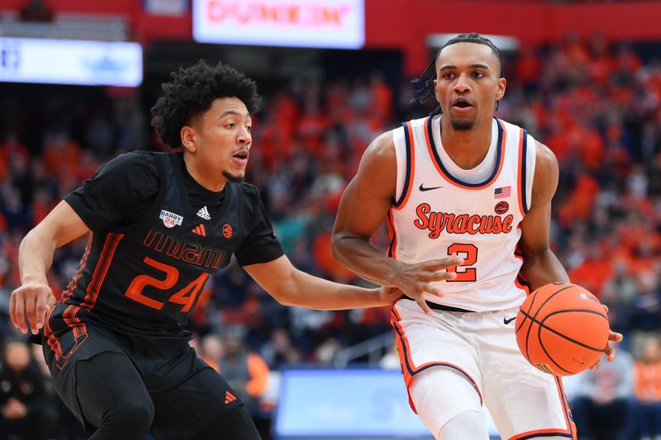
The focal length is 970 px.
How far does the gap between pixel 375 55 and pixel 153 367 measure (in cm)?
1689

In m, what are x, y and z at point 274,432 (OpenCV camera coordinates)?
(-0.56, 2.11, 9.66)

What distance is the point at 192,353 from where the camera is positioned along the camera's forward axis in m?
4.61

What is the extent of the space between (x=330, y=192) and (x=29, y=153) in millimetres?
6079

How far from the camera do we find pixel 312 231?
14.8 m

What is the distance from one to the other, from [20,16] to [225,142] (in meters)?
11.7

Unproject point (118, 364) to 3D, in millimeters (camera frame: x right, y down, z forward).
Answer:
(-905, 617, 4141)

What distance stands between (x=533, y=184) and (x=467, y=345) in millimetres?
830

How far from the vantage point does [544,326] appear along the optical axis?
4117mm

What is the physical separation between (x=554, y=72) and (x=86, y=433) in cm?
1709

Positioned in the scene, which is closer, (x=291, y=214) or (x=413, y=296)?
(x=413, y=296)

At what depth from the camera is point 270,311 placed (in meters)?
13.1

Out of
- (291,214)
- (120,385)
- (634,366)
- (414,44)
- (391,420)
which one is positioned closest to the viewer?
(120,385)

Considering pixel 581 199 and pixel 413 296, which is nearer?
pixel 413 296

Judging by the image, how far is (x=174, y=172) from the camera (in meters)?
4.55

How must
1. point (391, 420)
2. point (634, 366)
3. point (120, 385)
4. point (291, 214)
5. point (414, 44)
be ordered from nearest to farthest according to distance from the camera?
point (120, 385), point (391, 420), point (634, 366), point (291, 214), point (414, 44)

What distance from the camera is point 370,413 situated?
962 cm

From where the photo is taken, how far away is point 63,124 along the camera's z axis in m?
18.5

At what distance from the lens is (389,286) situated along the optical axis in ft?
15.0

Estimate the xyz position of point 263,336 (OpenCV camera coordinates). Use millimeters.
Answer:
(-885, 1532, 12750)

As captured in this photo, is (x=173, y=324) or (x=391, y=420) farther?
(x=391, y=420)

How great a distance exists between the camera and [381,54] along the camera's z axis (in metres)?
20.5

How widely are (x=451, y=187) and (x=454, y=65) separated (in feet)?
1.84
